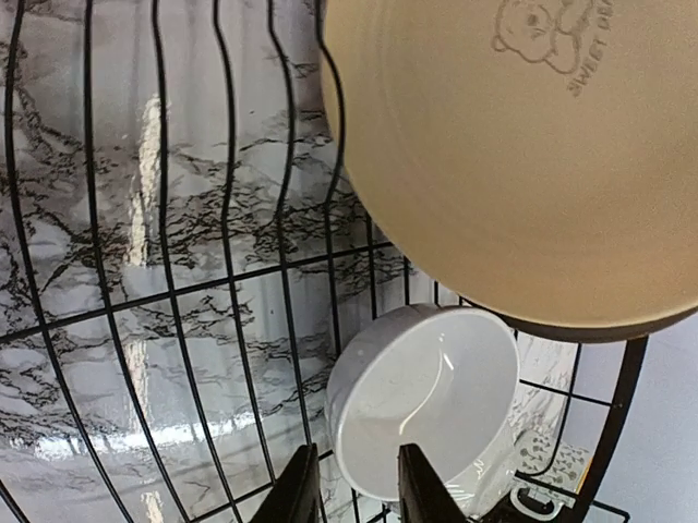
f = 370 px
How far forward, along the gripper's axis, is the yellow plate located at x=521, y=131 from the tips of the jaws, in inches? approximately 2.4 inches
Does the TCP fall short of the white bowl located at x=428, y=378 after 8.7 inches along its heading? Yes or no? no
what in-plane offset gets the end effector aligned with the yellow plate located at x=521, y=131 in the wrist cam view
I need it in inches. 2.2 inches right, 3.3 inches up
Given the gripper's current pointing direction, how far ahead of the fingertips is the rack located at x=618, y=405, in inches? approximately 3.2 inches
